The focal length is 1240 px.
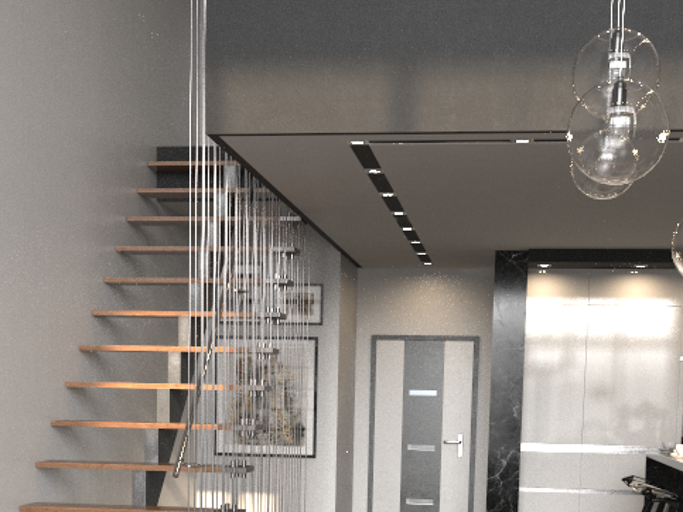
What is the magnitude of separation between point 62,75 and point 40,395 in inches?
72.3

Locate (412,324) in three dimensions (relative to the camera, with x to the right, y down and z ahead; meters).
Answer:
(0.64, 0.62, 11.40)

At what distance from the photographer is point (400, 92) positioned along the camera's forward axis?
224 inches

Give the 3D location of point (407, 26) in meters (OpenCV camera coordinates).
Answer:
(0.28, -0.96, 5.72)

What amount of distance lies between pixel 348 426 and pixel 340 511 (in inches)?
33.5

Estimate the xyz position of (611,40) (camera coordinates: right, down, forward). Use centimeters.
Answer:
(67, -52, 330)

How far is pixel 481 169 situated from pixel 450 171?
0.58ft

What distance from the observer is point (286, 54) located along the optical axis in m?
5.78

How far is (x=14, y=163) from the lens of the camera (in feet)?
21.8

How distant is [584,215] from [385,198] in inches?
53.3

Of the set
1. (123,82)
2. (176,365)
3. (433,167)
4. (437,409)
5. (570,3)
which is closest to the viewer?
(570,3)

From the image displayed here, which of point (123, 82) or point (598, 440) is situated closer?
point (123, 82)

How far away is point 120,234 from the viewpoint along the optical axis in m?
8.40

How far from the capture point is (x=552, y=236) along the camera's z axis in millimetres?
9096

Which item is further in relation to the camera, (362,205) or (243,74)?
(362,205)

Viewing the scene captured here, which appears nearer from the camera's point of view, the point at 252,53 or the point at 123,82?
the point at 252,53

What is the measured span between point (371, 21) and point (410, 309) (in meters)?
5.87

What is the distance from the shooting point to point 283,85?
227 inches

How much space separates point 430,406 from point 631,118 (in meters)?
8.46

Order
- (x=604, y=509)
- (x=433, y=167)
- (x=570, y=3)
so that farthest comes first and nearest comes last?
(x=604, y=509) → (x=433, y=167) → (x=570, y=3)

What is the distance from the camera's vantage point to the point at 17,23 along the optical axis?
6.79 metres

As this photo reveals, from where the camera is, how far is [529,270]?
1025cm

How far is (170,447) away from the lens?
7.13 meters
